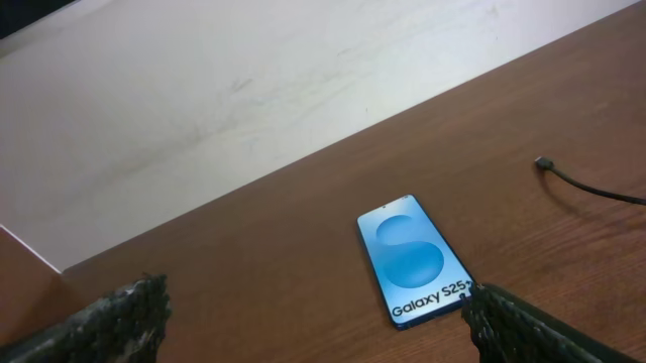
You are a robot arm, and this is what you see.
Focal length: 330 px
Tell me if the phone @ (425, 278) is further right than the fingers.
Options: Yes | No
Yes
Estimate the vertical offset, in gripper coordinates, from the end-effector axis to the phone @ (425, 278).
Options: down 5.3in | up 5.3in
down 5.3in
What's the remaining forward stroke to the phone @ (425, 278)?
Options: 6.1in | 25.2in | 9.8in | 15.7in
6.1in
